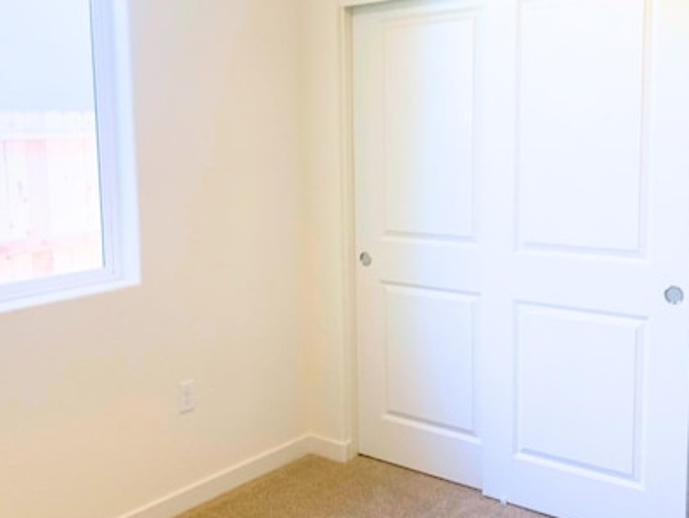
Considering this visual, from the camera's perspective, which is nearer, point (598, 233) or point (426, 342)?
point (598, 233)

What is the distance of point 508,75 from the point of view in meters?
2.98

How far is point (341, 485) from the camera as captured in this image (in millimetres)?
3387

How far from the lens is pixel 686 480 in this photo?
277 centimetres

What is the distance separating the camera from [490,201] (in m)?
3.10

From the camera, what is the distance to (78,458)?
9.14 ft

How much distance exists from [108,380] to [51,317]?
33cm

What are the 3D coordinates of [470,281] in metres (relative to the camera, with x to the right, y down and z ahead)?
(0.49, 0.09, 3.24)

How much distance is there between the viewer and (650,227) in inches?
108

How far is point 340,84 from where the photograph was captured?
11.3 ft

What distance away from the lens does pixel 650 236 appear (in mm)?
2758

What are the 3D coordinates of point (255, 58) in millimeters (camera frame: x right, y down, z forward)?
(-369, -831, 3342)

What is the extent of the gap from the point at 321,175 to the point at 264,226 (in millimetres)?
343

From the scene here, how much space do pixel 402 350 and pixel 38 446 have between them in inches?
60.2

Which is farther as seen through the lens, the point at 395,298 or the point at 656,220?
the point at 395,298

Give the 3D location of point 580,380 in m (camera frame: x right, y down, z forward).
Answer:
(0.85, 0.44, 2.97)

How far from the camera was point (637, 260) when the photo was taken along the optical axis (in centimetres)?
280

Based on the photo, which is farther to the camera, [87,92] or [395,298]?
[395,298]

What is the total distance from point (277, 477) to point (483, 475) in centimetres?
87

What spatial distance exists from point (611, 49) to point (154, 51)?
160 cm

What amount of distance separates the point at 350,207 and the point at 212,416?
1060mm
